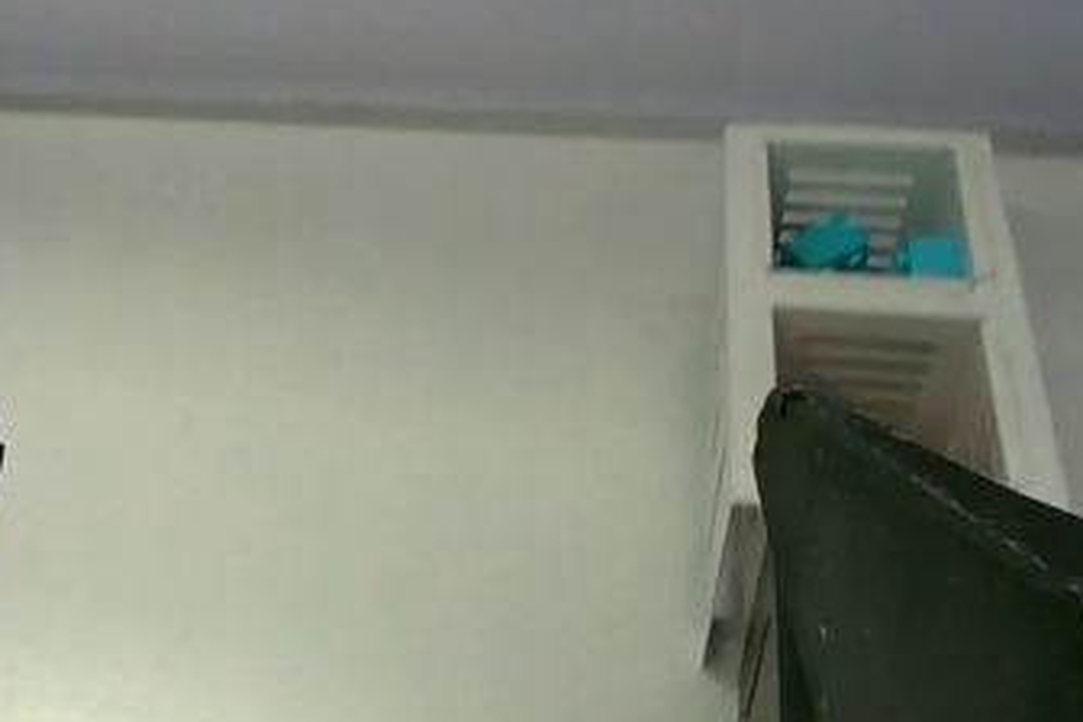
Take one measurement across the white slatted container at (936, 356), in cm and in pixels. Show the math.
Actual size ≈ 10.8 cm
Opposite edges: (718, 385), (1043, 391)
Apparent size = √((1043 − 718)² + (391 − 385)²) = 325 px
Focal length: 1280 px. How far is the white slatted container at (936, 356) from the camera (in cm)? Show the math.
Depth = focal length × actual size ÷ apparent size = 1280 × 10.8 ÷ 325 = 42.5 cm
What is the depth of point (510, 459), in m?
0.590
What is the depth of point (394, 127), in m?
0.764
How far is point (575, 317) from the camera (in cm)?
64.2
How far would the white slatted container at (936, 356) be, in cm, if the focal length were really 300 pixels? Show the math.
Depth = focal length × actual size ÷ apparent size = 300 × 10.8 ÷ 325 = 10.0 cm
